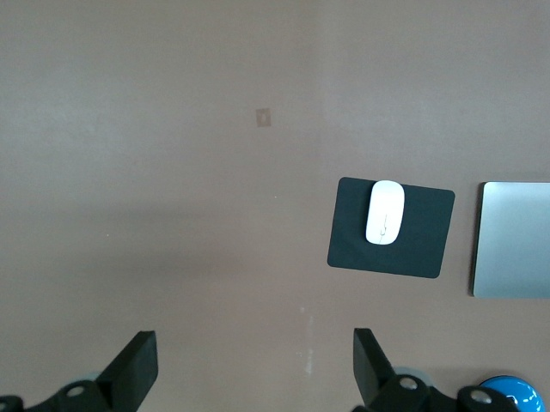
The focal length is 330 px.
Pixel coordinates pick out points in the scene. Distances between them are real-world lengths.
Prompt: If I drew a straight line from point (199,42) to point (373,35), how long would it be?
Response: Roughly 28.6 centimetres.

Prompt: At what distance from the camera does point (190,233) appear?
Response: That's 59.4 centimetres.

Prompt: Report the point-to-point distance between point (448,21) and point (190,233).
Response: Around 56.0 centimetres, point to point.

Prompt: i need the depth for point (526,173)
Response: Estimated at 57.7 centimetres.

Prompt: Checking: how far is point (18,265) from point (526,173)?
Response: roughly 92.4 centimetres

